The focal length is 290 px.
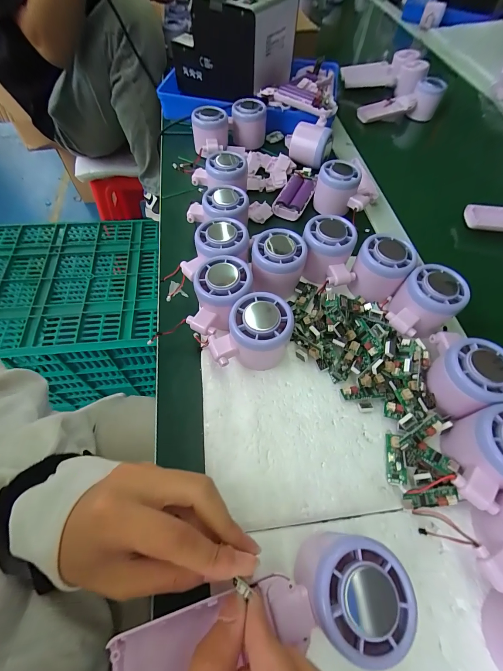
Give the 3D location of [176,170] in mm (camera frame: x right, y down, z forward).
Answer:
(-110, -243, 434)

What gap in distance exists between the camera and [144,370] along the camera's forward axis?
81.8 cm

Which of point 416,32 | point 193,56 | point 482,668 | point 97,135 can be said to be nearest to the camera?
point 482,668

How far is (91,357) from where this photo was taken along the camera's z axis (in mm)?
723

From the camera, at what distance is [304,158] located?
1.550 ft

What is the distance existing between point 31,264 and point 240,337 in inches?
32.25

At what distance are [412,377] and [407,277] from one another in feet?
0.32

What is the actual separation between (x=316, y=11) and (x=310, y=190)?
3.135ft

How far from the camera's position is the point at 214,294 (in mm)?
268

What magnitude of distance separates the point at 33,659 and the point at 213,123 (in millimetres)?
598

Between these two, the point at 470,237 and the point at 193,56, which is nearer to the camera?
the point at 470,237

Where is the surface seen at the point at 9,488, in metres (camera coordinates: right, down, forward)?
(-0.186, 0.117, 0.226)

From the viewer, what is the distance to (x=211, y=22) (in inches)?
17.58

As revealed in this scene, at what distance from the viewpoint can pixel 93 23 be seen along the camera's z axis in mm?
548

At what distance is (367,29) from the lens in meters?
1.14

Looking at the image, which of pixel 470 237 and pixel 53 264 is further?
pixel 53 264

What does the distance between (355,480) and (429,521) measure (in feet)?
0.20

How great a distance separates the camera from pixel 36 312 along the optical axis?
27.77 inches

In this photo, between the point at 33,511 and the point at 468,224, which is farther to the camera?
the point at 468,224

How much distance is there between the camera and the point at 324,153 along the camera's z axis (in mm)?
462

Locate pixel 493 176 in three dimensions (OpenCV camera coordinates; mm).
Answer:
(988, -649, 1202)

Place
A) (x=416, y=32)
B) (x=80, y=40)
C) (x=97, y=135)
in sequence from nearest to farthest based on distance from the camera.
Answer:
(x=80, y=40), (x=97, y=135), (x=416, y=32)

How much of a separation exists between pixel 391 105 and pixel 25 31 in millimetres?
712
